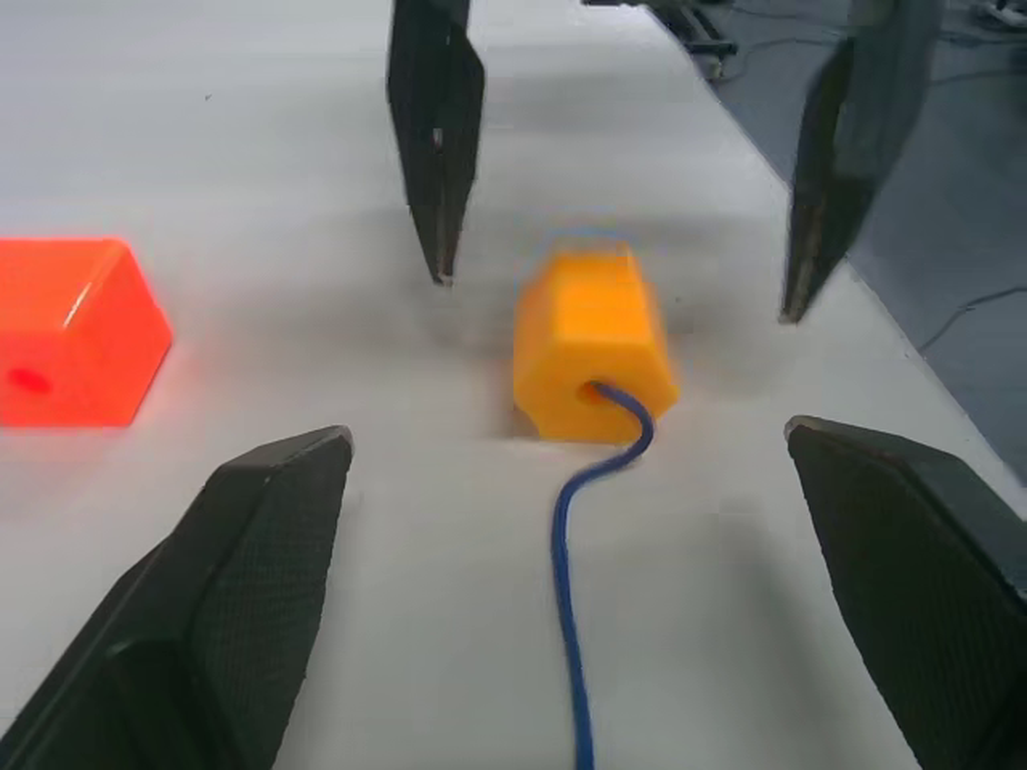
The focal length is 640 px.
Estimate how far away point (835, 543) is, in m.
0.086
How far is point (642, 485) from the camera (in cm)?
12.3
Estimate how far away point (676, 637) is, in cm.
10.4
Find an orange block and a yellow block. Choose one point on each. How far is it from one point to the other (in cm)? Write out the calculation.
Orange block: at (84, 328), depth ≈ 11.6 cm
Yellow block: at (589, 324), depth ≈ 11.4 cm
Gap across the image ≈ 9.3 cm
Depth gap = 11.6 - 11.4 = 0.2 cm
Straight-line distance = sqrt(gap across the image^2 + depth gap^2) = sqrt(9.3^2 + 0.2^2) = 9.3 cm
